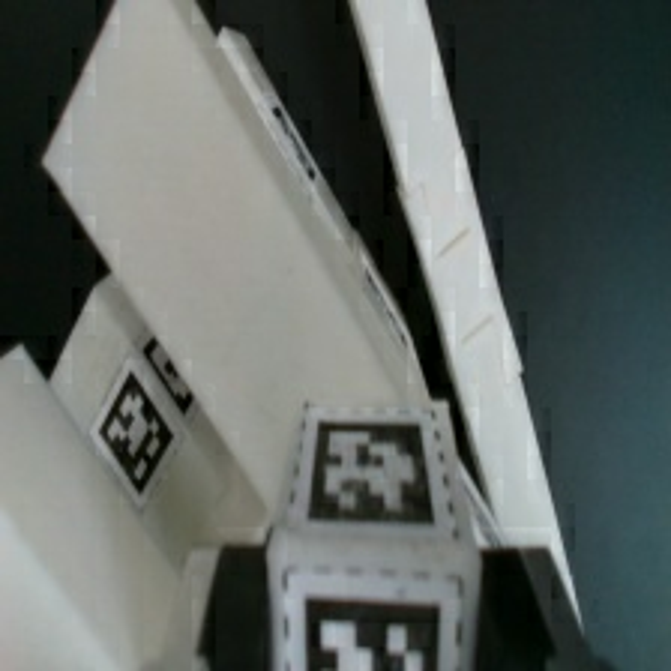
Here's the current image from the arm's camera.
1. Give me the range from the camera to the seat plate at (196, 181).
Approximately 94 mm.
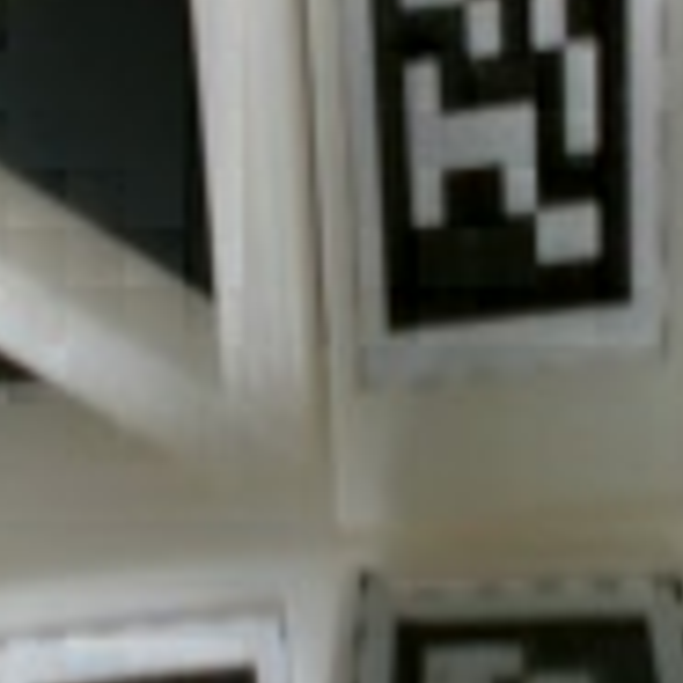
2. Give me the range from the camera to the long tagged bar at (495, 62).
Approximately 95 mm.
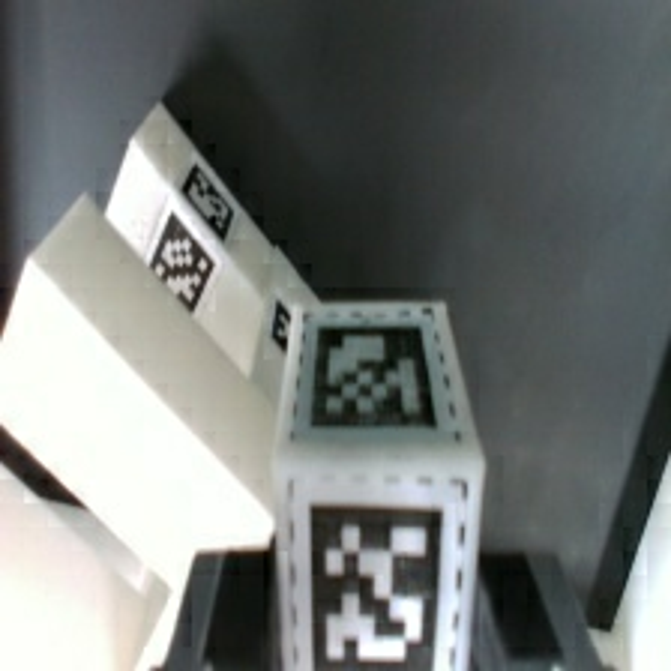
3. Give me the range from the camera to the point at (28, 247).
Approximately 219 mm.
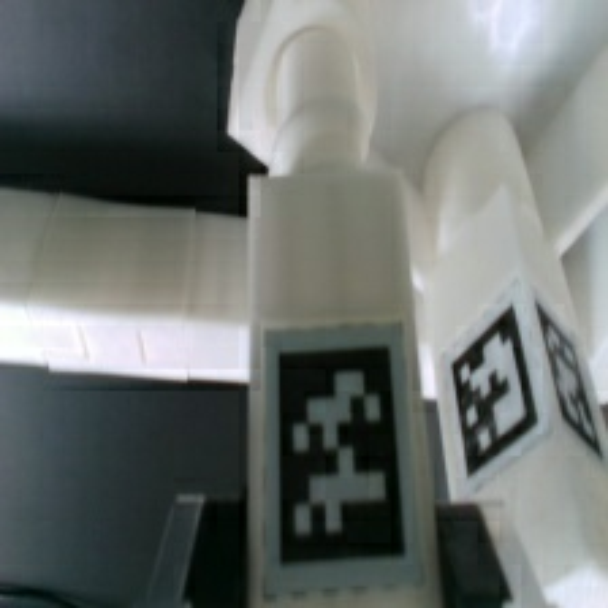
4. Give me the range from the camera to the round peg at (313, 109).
Approximately 85 mm.
